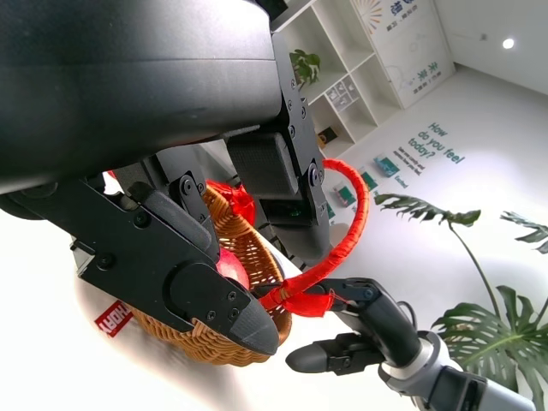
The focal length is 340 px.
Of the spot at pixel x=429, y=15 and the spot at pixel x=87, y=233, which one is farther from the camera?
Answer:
the spot at pixel x=429, y=15
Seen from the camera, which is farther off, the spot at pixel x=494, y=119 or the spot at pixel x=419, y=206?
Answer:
the spot at pixel x=494, y=119
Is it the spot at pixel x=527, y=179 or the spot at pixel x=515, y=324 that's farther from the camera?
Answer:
the spot at pixel x=527, y=179
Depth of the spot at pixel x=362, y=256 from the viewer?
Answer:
10.7 feet
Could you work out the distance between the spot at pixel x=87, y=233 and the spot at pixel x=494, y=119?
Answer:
13.0 feet
